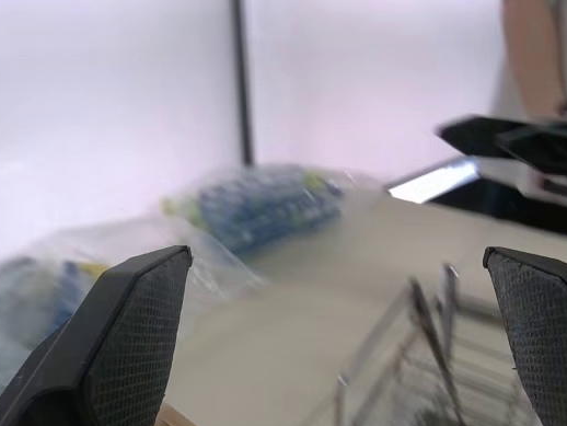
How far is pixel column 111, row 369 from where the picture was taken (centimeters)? Maybe 6.4 centimeters.
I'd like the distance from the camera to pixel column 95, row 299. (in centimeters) Looks like 7.1 centimeters.
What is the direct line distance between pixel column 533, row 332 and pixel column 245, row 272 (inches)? Somewhere around 18.9 inches.
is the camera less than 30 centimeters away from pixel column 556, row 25 no
